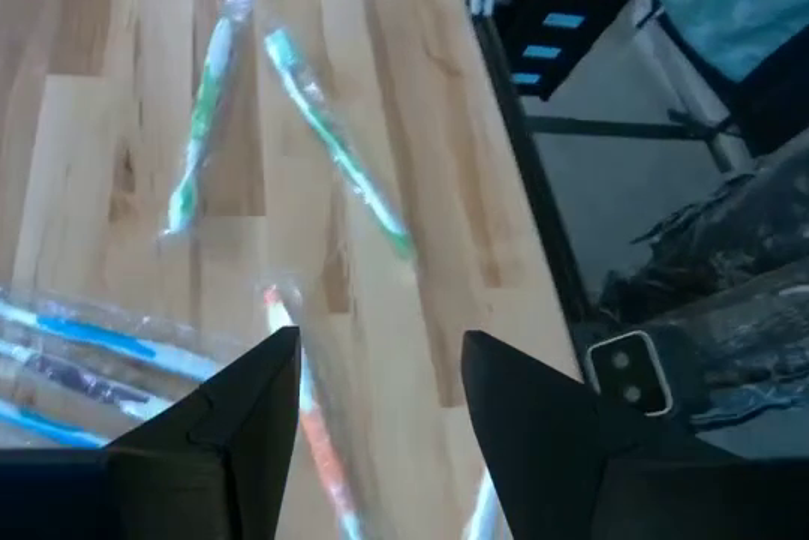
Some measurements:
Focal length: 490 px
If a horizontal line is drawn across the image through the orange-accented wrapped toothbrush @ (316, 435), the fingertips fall above it.
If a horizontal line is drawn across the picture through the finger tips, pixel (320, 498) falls below it.
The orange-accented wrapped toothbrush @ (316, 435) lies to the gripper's left.
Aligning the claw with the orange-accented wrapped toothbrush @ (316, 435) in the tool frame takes 2 centimeters to the left and 11 centimeters down.
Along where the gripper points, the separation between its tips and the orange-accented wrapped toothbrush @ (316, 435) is 11 centimeters.
